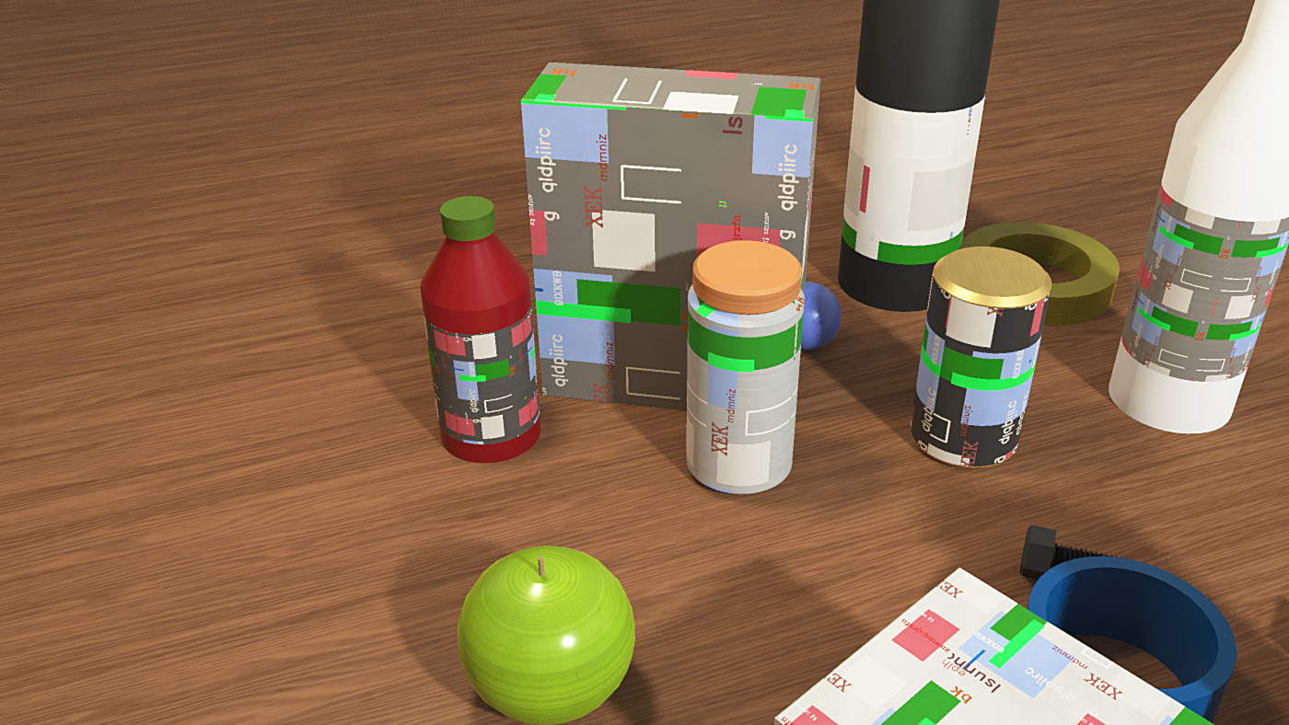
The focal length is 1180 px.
- depth of the jar near 743,365: 642 millimetres
- the spot at pixel 1180,488 observed depth: 703 millimetres
- sensor-to-box near 652,210 distance: 694 millimetres
- depth to the can near 979,355: 670 millimetres
- proximity winner the spot at pixel 979,331 vs the spot at pixel 721,41: the spot at pixel 979,331
